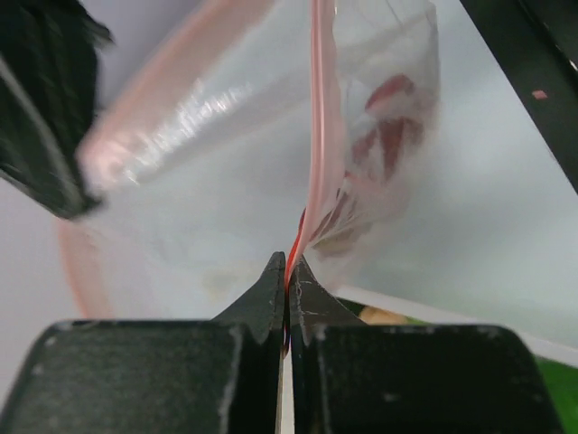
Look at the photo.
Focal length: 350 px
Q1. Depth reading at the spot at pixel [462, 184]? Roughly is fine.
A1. 355 mm.

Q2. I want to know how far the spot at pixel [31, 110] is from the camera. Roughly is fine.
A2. 116 mm.

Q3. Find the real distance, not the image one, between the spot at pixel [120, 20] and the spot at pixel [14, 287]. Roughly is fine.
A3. 488 mm.

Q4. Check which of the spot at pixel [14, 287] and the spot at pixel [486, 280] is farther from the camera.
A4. The spot at pixel [14, 287].

